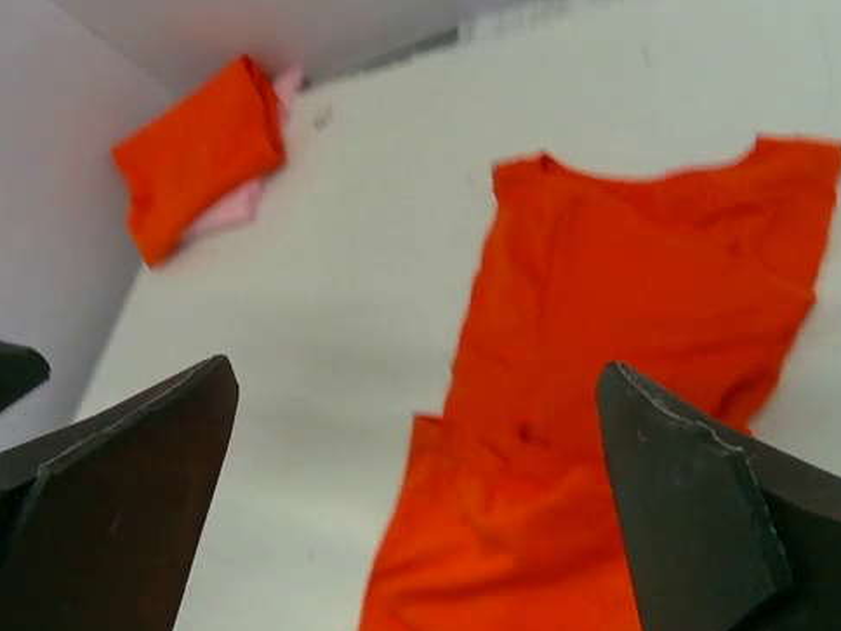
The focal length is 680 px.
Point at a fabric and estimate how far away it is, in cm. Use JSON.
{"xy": [218, 141], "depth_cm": 80.3}
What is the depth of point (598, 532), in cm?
38.2
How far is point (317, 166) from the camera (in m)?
0.74
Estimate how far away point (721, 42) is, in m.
0.50
